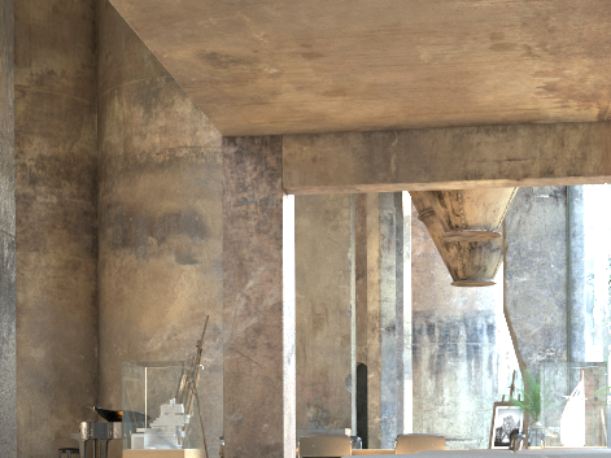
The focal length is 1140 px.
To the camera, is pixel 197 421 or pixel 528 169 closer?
pixel 528 169

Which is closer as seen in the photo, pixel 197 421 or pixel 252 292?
pixel 252 292

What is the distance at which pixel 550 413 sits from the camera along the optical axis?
58.0m

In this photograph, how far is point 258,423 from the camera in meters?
11.3

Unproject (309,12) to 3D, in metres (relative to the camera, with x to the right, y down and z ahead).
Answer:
(0.03, -1.51, 8.61)

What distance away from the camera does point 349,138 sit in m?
11.6

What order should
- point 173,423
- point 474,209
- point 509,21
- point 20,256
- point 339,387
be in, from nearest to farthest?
1. point 509,21
2. point 474,209
3. point 339,387
4. point 173,423
5. point 20,256

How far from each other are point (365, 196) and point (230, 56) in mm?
16406

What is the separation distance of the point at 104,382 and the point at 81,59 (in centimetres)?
768

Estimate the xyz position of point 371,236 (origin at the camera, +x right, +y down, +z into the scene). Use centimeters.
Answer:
(101, 13, 1772)

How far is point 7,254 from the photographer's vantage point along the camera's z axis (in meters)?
4.86

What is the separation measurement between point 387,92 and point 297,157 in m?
1.56

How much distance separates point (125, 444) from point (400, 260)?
2325 centimetres

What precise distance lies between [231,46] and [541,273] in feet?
30.9

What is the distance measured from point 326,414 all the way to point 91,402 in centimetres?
1050

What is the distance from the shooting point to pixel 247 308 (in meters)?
11.5

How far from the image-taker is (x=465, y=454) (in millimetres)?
2663

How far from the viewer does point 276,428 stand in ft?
36.8

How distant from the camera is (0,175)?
4.86 meters

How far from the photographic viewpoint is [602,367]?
54777 millimetres

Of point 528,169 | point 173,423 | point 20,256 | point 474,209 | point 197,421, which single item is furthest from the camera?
point 197,421

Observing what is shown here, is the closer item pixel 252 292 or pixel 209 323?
pixel 252 292

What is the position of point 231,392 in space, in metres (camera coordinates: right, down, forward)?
(-0.74, 1.62, 11.35)
